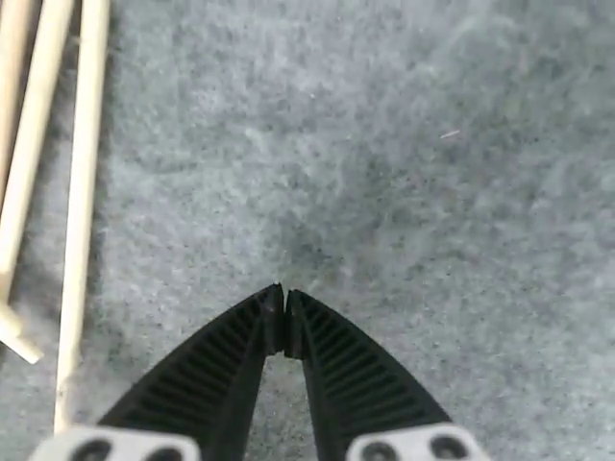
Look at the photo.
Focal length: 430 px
Relative to the camera, is point 510,380 nearer than point 478,74? Return JSON. Answer: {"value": false}
Estimate how far from the lens point 385,36 is. Give it in centimeters. Return JSON. Answer: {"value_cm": 11.0}
depth from camera for point 96,365
Give it in centimeters. Return JSON. Answer: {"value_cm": 13.9}
What's the camera's distance to point 254,100 (centimeters)? Return JSON. Answer: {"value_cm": 11.5}
Range to point 576,239 (centimeters)? Return JSON. Answer: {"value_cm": 12.9}
Tell me how far it is between point 576,239 and point 478,74. Give it in centimeters. Return JSON. Answer: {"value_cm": 5.8}
What distance is point 298,166 from the camera at (centimeters)? Return JSON. Answer: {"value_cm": 12.0}
